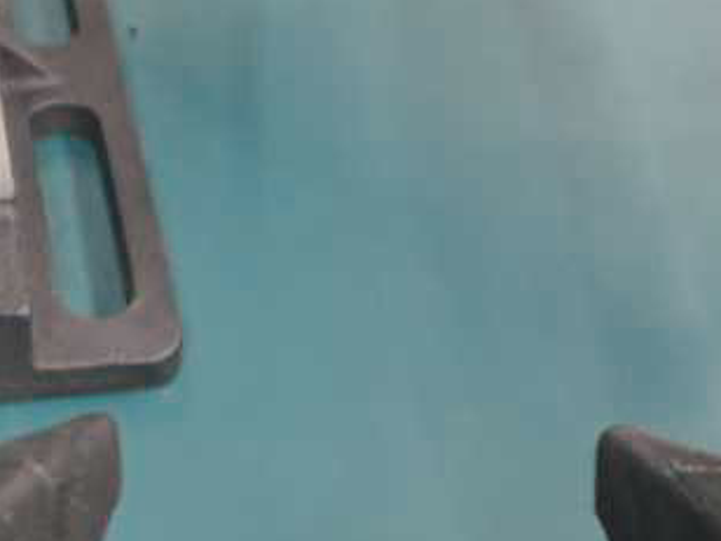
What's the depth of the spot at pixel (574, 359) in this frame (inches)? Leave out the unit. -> 14.0
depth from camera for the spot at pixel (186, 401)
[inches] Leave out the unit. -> 12.8
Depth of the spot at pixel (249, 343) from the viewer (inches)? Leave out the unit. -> 13.4
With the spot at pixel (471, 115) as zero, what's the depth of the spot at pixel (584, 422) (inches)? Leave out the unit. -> -2.7
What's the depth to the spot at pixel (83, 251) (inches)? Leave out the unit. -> 13.8
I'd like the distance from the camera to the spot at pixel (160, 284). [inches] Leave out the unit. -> 13.2
